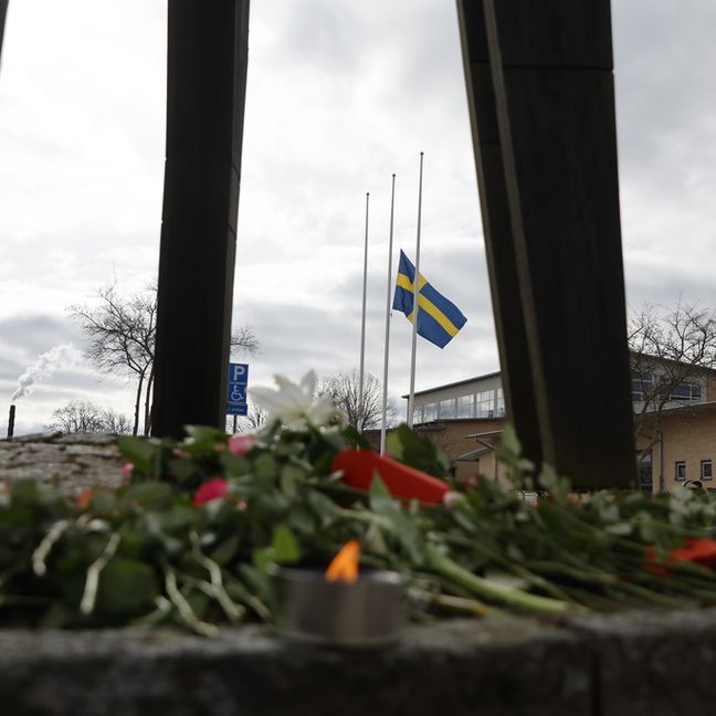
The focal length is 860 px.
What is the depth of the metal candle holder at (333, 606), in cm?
112.8
